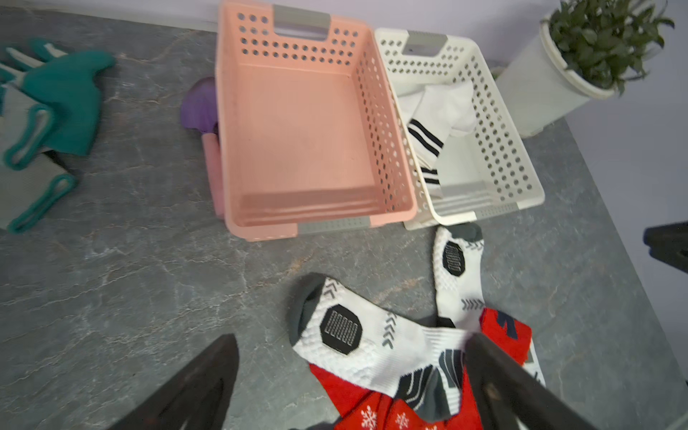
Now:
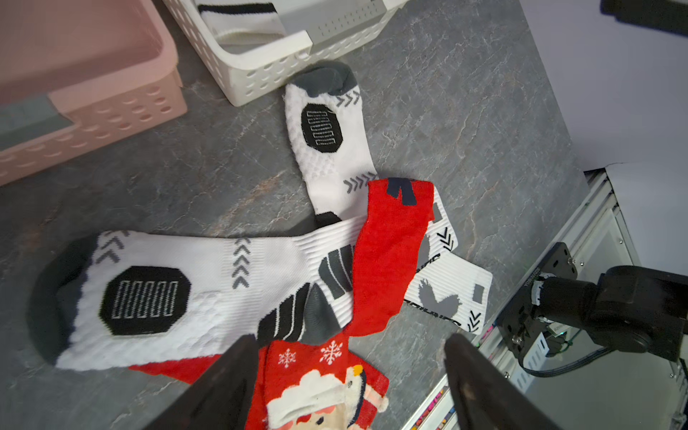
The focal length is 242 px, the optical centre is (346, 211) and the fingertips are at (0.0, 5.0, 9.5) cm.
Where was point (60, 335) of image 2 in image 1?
[298, 329]
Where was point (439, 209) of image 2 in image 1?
[531, 352]
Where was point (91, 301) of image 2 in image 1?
[318, 315]
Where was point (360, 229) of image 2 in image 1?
[468, 341]
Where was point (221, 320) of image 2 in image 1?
[373, 364]
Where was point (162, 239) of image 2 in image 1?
[351, 294]
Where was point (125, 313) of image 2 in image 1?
[331, 331]
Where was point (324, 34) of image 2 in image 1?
[483, 215]
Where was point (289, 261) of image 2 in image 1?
[420, 343]
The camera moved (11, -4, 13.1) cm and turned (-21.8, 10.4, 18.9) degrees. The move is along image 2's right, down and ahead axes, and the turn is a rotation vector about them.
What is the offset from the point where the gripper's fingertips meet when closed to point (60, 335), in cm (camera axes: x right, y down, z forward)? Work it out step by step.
In image 1: (298, 329)
Lens distortion: small
With the camera's turn undone = (298, 329) rotated by (21.8, -10.4, -18.9) degrees = (283, 247)
Shift in x = 283 - 60 = 223 px
Pixels from centre = 283 - 346 = -63 px
Depth = (focal length × move right - pixels from centre × move ahead) / shift = (242 × 11 - (-63) × 13.1) / 223 = (2662 - (-825.3)) / 223 = 3487.3 / 223 = 15.6 cm
Right of the camera ≈ -18.6 cm
Down from the camera ≈ 7.5 cm
Offset = (right, down, depth) - fingertips = (-18.6, 7.5, 15.6) - (0.0, 5.0, 9.5) = (-18.6, 2.5, 6.1) cm
Between the fingers? no
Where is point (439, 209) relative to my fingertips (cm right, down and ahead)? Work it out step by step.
In image 1: (531, 352)
Lens distortion: small
With the camera's turn undone = (531, 352) rotated by (21.8, -10.4, -18.9) degrees = (472, 193)
Shift in x = 472 - 439 = 33 px
Pixels from centre = 472 - 346 = 126 px
Depth = (focal length × move right - pixels from centre × move ahead) / shift = (242 × 11 - 126 × 13.1) / 33 = (2662 - 1650.6) / 33 = 1011.4 / 33 = 30.6 cm
Right of the camera = (x - centre x) × depth / focal length = (439 - 346) × 30.6 / 242 = 11.8 cm
Down from the camera = (y - centre y) × depth / focal length = (209 - 211) × 30.6 / 242 = -0.3 cm
Offset = (right, down, depth) - fingertips = (11.8, -0.3, 30.6) - (0.0, 5.0, 9.5) = (11.8, -5.3, 21.1) cm
Between the fingers? no
